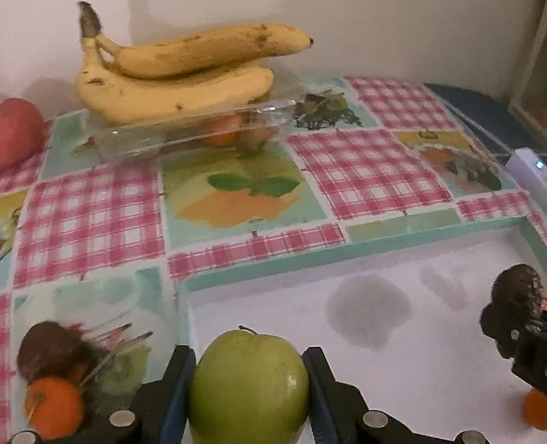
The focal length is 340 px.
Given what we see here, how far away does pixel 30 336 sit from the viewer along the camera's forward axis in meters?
0.15

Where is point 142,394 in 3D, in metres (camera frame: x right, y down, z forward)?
(-0.037, 0.049, 0.082)

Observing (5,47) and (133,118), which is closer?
(133,118)

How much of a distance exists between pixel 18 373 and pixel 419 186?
1.134ft

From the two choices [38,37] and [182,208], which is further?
[38,37]

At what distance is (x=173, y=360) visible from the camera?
10.0 cm

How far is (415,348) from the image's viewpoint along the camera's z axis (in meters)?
0.19

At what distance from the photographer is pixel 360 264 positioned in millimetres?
219

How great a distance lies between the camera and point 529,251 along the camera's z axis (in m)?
0.24

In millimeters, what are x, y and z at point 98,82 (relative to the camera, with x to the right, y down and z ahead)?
(-133, -114, 223)

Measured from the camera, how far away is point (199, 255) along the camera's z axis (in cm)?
22.0

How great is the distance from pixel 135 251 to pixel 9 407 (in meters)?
0.14

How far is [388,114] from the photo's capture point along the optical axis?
38.0 centimetres

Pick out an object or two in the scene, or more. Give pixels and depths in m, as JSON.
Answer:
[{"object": "checked pink worktop", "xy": [96, 220], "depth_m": 0.233}, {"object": "round green apple", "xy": [248, 404], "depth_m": 0.087}]

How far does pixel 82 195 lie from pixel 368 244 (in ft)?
0.75

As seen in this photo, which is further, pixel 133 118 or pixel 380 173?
pixel 380 173

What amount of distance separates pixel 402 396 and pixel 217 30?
313 millimetres

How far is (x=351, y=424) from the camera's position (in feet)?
0.24
